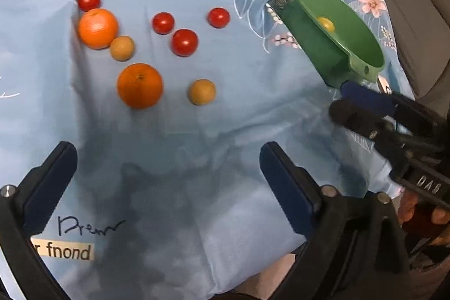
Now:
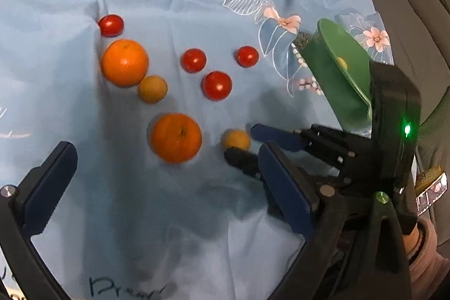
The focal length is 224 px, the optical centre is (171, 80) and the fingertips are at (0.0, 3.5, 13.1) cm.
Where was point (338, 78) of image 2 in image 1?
[316, 32]
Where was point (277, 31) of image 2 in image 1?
out of view
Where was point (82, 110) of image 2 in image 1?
[61, 71]
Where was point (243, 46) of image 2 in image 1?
[214, 8]
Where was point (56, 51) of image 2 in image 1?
[40, 26]
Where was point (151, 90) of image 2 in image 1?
[118, 48]
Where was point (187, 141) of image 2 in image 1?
[145, 84]
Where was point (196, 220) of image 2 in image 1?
[155, 161]
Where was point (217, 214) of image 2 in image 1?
[179, 158]
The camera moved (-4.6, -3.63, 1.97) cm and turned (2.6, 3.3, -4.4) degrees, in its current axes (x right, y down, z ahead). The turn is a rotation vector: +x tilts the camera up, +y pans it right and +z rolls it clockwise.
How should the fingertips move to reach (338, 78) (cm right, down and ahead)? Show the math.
Match in image 1: (316, 32)
Lens distortion: too large to triangulate
Depth by eye: about 23.0 cm
Right of the camera: about 21.6 cm
Down from the camera: about -0.3 cm
From the fingertips = (right, down, depth) - fingertips = (21.6, -0.3, 23.0) - (0.0, 3.5, 13.1) = (21.6, -3.8, 9.9) cm
Is that point where the fingertips would close? no
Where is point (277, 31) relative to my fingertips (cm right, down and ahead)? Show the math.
Match in image 1: out of view, so can't triangulate
Depth by eye: about 31.2 cm
Right of the camera: about 16.5 cm
Down from the camera: about -7.6 cm
From the fingertips = (right, down, depth) - fingertips = (16.5, -7.6, 31.2) - (0.0, 3.5, 13.1) = (16.5, -11.1, 18.1) cm
Is that point where the fingertips would close? no
